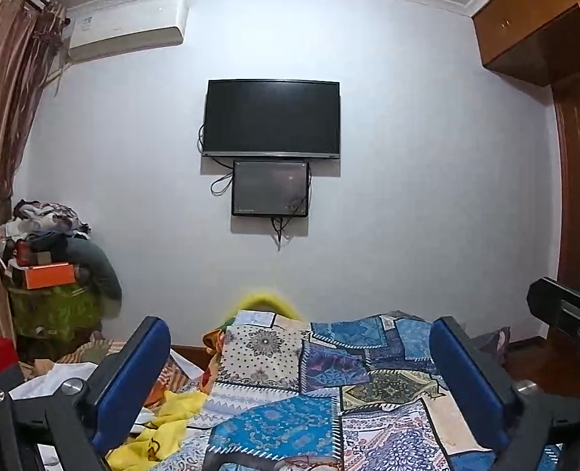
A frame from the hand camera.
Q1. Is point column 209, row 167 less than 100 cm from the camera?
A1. no

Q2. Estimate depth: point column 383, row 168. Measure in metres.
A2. 1.721 m

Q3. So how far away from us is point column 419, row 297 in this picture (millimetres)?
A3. 1784 mm

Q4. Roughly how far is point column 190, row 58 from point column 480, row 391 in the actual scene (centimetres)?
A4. 204.4 cm

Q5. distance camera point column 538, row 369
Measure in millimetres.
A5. 1527 mm

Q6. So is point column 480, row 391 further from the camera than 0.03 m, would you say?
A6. yes

